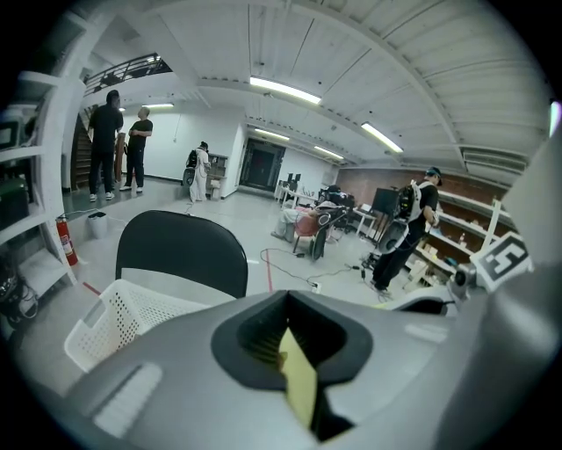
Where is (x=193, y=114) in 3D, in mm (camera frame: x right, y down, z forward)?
(-2727, -3242, 2759)

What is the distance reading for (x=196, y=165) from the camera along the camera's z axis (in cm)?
264.8

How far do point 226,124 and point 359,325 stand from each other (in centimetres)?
459.6

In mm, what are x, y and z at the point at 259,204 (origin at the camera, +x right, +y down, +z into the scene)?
(-899, -679, 4396)

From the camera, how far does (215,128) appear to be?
307.6 centimetres

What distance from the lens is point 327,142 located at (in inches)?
175.33

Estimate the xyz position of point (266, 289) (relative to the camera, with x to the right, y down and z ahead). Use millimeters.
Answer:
(-182, 605, 1149)

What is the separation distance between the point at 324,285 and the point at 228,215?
2.264 metres

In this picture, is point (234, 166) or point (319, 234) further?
point (234, 166)

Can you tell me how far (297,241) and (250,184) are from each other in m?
4.038

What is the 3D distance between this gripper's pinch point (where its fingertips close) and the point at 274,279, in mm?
1314

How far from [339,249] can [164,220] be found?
8.854 ft

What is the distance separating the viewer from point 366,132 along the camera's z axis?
8.611 feet

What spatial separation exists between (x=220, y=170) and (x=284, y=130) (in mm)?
2604

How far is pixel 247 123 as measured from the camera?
3.861 meters

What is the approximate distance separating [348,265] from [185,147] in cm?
507.8

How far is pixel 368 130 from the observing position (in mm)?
2089

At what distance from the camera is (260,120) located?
12.570ft

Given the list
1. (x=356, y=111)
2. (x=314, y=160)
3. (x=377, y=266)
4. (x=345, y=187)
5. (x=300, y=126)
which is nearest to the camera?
(x=377, y=266)

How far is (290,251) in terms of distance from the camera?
1944mm

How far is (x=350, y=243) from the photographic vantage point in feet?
10.205

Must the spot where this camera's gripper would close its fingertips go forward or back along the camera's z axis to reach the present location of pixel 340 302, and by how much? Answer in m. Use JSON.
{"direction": "back", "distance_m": 0.032}

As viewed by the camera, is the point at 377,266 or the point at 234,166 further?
the point at 234,166

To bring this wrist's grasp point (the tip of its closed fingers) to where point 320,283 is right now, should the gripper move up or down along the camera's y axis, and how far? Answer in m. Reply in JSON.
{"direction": "down", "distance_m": 0.623}

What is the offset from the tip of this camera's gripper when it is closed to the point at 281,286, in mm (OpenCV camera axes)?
(-54, 561, 1119)

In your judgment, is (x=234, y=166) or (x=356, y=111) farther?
(x=234, y=166)

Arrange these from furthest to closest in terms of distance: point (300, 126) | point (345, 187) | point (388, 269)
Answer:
point (345, 187), point (300, 126), point (388, 269)
